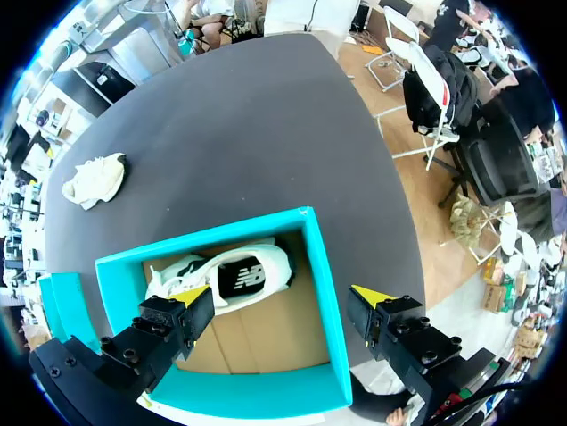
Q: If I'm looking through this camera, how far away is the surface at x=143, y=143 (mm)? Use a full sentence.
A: In this image, the depth of the surface at x=143, y=143 is roughly 385 mm.
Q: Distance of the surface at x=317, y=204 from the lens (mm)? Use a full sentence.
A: The distance between the lens and the surface at x=317, y=204 is 342 mm.
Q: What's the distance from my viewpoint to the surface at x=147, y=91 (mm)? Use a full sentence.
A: Along the camera's viewing axis, the surface at x=147, y=91 is 425 mm out.
